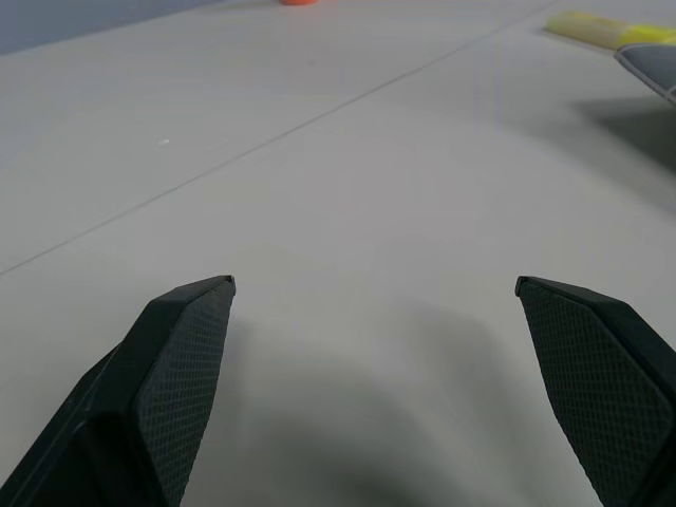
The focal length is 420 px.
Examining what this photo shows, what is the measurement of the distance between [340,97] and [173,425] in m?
0.26

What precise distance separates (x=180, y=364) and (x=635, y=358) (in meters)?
0.07

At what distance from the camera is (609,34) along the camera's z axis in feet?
1.06

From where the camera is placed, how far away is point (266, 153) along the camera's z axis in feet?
0.76

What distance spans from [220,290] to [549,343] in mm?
73

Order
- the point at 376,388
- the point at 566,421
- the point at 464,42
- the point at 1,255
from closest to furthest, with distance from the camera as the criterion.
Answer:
1. the point at 566,421
2. the point at 376,388
3. the point at 1,255
4. the point at 464,42

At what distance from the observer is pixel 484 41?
0.37 meters

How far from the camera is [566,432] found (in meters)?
0.08

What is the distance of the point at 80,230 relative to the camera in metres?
0.19

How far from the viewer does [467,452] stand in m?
0.10

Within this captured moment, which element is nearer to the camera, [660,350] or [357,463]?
[660,350]

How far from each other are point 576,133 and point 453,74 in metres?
0.12

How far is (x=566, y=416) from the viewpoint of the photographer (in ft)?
0.26

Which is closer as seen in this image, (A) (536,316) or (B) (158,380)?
(B) (158,380)

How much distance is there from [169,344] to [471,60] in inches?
13.55

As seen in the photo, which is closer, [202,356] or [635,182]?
[202,356]

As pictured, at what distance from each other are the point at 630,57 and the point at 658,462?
219 millimetres

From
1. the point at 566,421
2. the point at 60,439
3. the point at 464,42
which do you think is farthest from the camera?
the point at 464,42

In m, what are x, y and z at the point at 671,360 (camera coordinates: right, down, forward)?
(0.051, 0.016, 0.062)

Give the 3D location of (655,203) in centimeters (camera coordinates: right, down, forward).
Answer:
(13.8, -2.2, 17.8)

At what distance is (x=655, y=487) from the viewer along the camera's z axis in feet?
0.20

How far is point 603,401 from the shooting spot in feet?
0.22

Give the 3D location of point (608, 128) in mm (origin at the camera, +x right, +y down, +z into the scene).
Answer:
(153, -71, 232)
